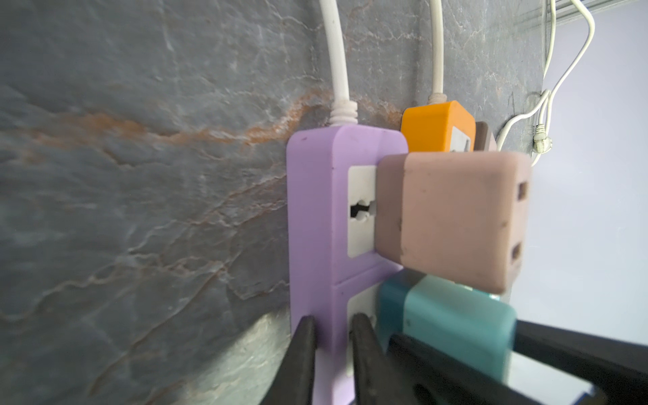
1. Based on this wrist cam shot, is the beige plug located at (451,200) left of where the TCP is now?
Nope.
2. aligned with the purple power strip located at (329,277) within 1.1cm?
Nope.
